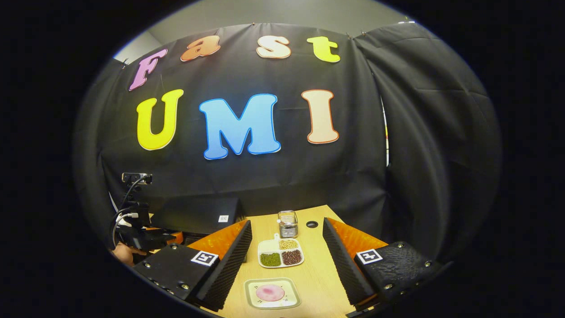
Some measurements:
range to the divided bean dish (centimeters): 39.9
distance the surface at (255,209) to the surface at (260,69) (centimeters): 76.3
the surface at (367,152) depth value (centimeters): 67.7
